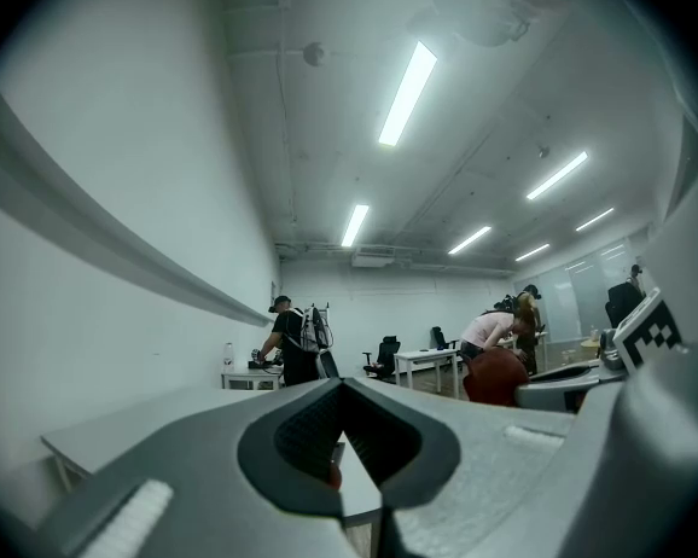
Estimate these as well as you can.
Comparing the point at (432, 150) and the point at (425, 326), the smaller distance from the camera belongs to the point at (432, 150).
The range from the camera to the point at (251, 298) is 6.4 ft.
Compared with the point at (400, 300), the point at (490, 267) is farther from the lens by 2.7 ft.
Of the point at (396, 182) and the point at (505, 237), the shallower in depth is the point at (396, 182).
